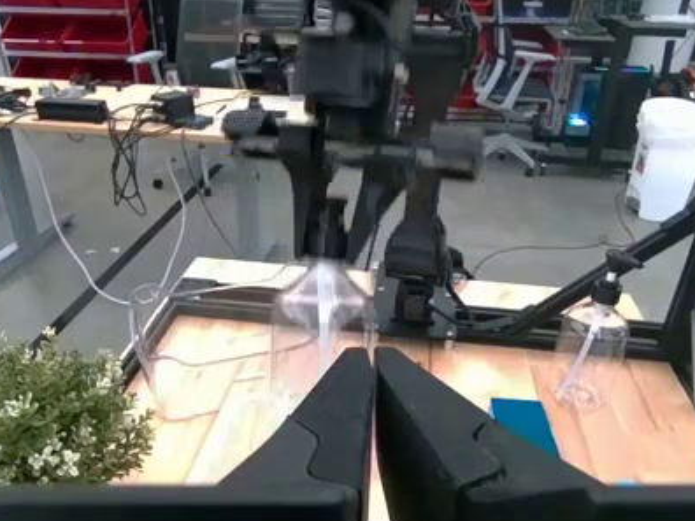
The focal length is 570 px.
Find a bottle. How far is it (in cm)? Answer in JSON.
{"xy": [592, 341], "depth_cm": 68.5}
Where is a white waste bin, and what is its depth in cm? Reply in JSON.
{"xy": [681, 125], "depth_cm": 294.8}
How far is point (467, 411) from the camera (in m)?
0.077
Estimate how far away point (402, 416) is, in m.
0.081
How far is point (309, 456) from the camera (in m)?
0.065
